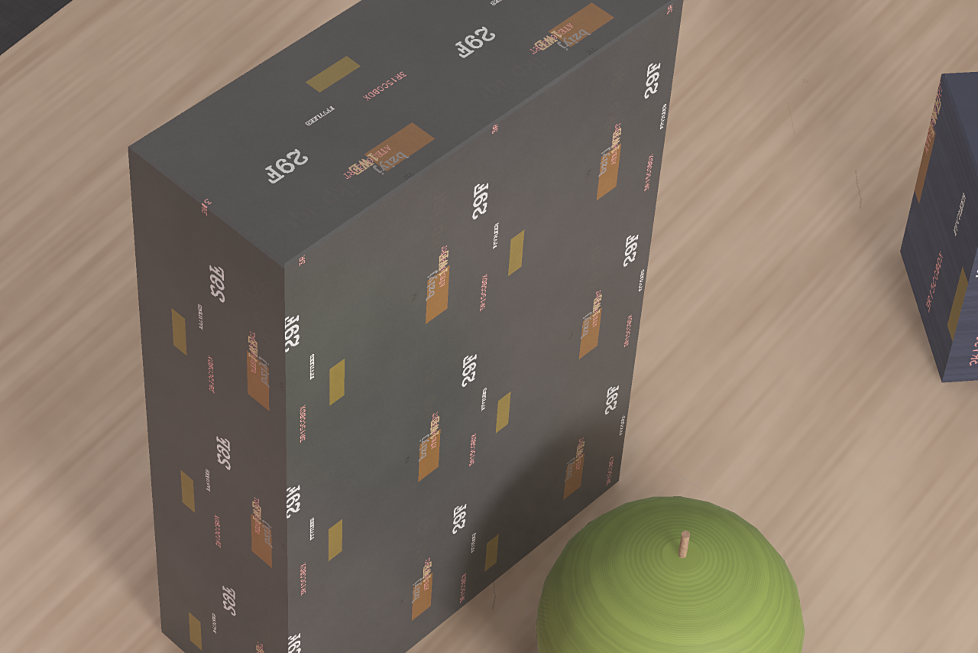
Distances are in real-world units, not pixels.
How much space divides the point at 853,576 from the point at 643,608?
12.7 centimetres

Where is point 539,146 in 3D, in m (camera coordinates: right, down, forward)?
(0.014, -0.050, 0.751)

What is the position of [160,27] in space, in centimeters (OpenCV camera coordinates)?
(-12.9, -11.7, 106.9)

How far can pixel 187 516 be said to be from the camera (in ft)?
2.667

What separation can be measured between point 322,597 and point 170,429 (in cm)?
6.9

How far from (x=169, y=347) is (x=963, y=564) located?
0.984 feet

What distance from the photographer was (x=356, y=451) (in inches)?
30.41

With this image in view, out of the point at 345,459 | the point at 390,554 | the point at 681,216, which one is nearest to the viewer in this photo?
the point at 345,459

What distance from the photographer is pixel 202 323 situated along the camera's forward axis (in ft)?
2.420

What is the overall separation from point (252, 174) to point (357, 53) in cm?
5.5

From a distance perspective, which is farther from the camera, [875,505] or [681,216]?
[681,216]

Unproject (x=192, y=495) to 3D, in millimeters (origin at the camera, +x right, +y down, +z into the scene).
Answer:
(-87, 50, 802)

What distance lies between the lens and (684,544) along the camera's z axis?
2.647 ft

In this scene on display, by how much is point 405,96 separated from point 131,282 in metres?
0.273

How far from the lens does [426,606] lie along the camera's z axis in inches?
34.17

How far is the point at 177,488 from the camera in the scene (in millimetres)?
808

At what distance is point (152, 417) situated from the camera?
0.793 m

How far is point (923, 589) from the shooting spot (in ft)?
2.965

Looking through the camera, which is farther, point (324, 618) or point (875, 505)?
point (875, 505)

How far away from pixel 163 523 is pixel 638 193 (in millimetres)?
176

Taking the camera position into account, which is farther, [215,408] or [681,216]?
[681,216]

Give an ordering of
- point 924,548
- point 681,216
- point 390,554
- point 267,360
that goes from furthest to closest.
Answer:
point 681,216 > point 924,548 > point 390,554 > point 267,360

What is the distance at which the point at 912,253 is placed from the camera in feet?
3.248
